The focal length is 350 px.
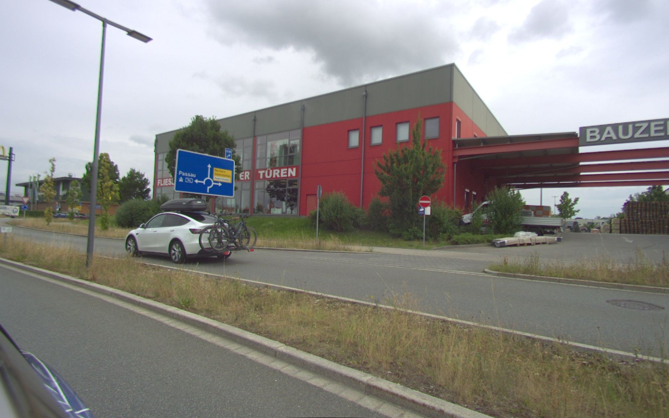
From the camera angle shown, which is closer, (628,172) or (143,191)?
(628,172)

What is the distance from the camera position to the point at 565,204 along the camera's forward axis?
2101 inches

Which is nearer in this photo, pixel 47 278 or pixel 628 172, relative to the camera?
pixel 47 278

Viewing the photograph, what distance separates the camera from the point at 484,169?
3197cm

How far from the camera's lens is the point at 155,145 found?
4869 centimetres

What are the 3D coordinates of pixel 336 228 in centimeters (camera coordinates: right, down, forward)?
(49, 131, 2267)

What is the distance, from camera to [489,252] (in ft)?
52.8

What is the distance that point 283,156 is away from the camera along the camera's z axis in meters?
35.1

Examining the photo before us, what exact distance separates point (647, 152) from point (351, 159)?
19.5 metres

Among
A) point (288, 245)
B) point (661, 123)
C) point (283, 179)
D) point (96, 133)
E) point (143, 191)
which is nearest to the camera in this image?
point (96, 133)

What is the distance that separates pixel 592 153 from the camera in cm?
2359

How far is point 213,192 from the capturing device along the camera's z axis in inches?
814

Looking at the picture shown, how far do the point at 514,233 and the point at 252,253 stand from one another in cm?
1659

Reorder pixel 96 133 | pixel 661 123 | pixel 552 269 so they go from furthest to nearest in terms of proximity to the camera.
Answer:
pixel 661 123 > pixel 96 133 > pixel 552 269

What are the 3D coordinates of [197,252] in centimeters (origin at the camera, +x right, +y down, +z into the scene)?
(-382, 125, 1006)

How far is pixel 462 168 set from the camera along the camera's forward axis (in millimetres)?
26228

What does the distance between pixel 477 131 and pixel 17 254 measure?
100 feet

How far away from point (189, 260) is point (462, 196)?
70.3 ft

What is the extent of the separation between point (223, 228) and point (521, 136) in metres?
19.4

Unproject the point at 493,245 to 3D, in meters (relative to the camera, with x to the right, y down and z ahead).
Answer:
(8.40, 1.88, 17.76)

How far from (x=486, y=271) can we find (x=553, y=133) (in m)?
15.8

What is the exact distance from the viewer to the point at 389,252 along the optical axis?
50.6ft
